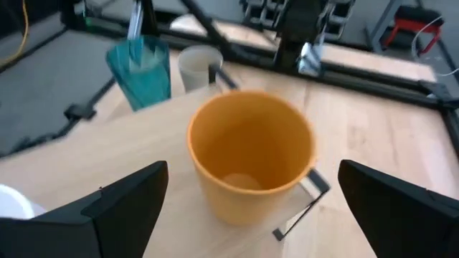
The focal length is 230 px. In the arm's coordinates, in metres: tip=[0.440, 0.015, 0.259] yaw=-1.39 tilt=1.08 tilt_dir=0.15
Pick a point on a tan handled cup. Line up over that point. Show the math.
Tan handled cup: pixel (251, 140)
Going straight down, the gripper lands at: (247, 194)
Offset right in the picture ≈ 0.010 m
Offset up in the picture ≈ 0.064 m
Picture right, in the arm's axes = (cos(yaw), sin(yaw)) = (cos(-1.39), sin(-1.39)) = (0.180, -0.984)
Picture up, in the arm's axes = (-sin(yaw), cos(yaw)) = (0.984, 0.180)
Move = offset right * picture right + offset up * picture up = 0.010 * (0.180, -0.984) + 0.064 * (0.984, 0.180) = (0.065, 0.002) m
New position = tip + move = (0.440, 0.015) + (0.065, 0.002) = (0.505, 0.017) m
Length of the move = sqrt(0.065^2 + 0.002^2) = 0.065 m
Lined up before the move (within 0.02 m)? 0.065 >= 0.02, so no
